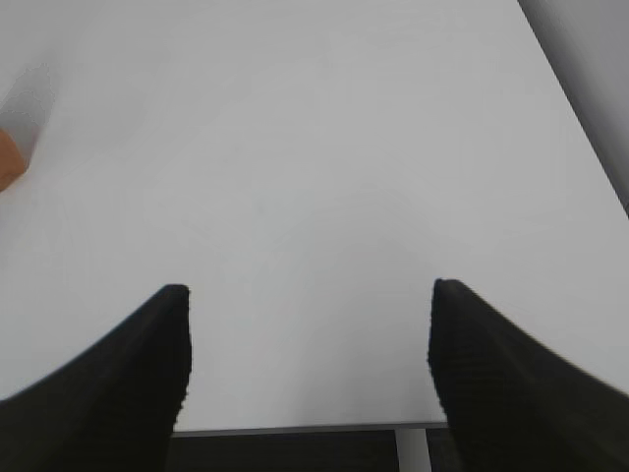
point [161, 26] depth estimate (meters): 0.618
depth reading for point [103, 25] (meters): 0.625
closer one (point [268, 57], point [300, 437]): point [300, 437]
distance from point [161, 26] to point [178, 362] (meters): 0.602
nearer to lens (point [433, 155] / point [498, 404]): point [498, 404]
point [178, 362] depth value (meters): 0.109
